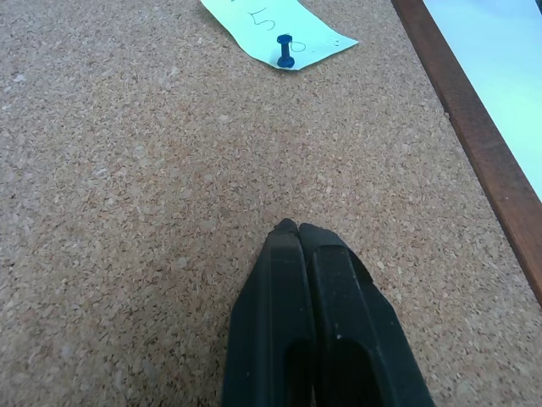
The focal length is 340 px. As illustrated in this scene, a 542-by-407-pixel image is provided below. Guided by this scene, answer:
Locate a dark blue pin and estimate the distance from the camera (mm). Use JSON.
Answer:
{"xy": [286, 51], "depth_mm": 144}

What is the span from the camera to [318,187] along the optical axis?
11.6 centimetres

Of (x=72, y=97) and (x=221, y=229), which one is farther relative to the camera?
(x=72, y=97)

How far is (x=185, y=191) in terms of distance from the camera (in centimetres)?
11.1

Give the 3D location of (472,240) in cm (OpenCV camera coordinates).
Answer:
(6.7, 1.2, 11.0)

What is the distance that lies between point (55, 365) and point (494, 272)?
0.128m

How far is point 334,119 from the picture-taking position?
0.442ft

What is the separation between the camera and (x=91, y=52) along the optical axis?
14.4 cm

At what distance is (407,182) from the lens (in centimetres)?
12.1

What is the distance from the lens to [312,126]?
132 millimetres

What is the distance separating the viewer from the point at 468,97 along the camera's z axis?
149 mm

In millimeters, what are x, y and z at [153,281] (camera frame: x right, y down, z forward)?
(-33, 22, 94)

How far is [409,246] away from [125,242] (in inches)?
3.48

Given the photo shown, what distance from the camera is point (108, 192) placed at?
108 mm

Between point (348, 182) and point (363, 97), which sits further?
point (363, 97)

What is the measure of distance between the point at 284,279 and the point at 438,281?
0.193 ft

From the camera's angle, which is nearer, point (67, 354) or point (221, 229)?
point (67, 354)

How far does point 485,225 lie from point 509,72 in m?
0.100
